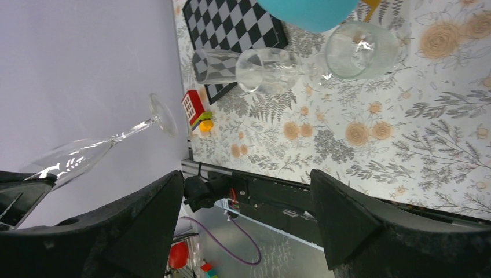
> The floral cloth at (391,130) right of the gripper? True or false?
true
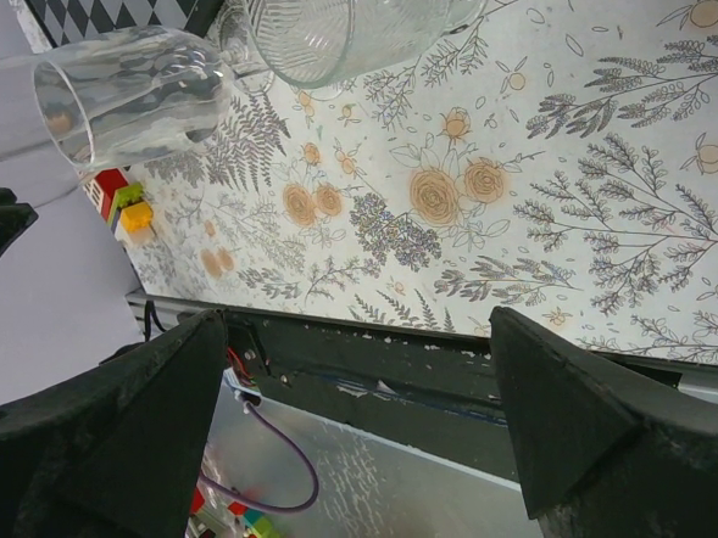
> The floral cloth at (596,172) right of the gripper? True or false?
true
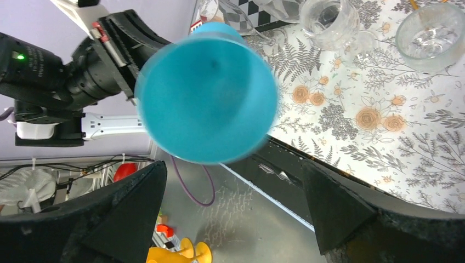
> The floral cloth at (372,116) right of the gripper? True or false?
true
